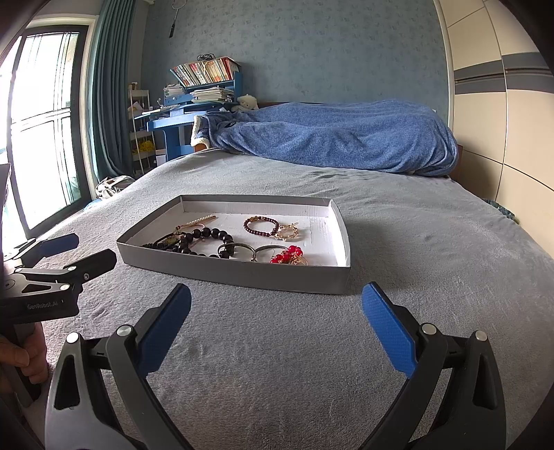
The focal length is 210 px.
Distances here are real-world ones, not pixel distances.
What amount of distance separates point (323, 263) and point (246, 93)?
185.3cm

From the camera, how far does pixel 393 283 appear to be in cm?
21.8

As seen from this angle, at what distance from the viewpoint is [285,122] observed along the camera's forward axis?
106.5 cm

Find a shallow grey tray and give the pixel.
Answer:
[242,275]

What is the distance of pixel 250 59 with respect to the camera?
4.766ft

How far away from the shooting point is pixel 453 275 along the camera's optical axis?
0.703 feet

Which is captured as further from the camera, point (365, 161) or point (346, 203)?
point (365, 161)

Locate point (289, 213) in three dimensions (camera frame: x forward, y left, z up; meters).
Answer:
(0.376, -0.027, 0.025)

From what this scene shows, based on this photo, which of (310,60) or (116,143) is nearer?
(310,60)

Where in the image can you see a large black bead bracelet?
(203, 234)

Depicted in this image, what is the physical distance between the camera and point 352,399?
0.11 metres

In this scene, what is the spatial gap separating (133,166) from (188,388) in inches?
90.64

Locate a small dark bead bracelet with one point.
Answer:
(260, 227)

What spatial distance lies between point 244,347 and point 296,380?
0.168 feet

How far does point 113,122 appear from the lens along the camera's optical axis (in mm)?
1396

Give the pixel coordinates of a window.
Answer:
(37, 131)

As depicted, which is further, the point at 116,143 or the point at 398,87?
the point at 116,143

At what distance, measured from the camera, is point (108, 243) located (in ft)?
0.97

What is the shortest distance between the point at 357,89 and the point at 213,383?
1939 mm

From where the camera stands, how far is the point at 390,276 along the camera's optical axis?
23.0cm

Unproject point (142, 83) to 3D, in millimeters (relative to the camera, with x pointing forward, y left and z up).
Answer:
(1665, 1514, 1646)
